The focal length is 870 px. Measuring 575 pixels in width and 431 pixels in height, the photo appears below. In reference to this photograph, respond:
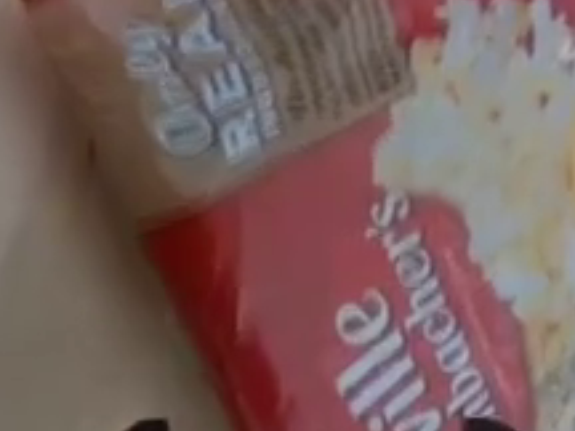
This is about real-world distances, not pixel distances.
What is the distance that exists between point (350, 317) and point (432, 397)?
0.069 ft

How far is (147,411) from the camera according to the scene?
0.118 m

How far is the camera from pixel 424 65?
0.412ft

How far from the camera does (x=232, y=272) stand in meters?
0.109

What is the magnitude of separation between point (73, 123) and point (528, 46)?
0.236 feet

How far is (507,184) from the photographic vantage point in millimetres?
137

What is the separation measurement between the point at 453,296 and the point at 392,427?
0.022 m

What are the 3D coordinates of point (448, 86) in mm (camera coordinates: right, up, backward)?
(23, 18, -128)

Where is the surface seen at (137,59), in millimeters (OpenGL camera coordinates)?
(-18, 18, -102)

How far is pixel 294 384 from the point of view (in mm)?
114

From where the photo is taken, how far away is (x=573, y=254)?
14.7 centimetres

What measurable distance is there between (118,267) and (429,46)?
5.4 cm

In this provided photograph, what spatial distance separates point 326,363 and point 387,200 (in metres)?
0.024

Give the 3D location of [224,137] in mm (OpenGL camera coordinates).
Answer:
(-8, 9, -107)

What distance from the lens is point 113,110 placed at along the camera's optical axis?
0.102 meters

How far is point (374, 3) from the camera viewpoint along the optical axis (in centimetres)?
12.0

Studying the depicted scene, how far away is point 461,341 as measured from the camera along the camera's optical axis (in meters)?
0.132

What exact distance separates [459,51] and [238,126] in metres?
0.040
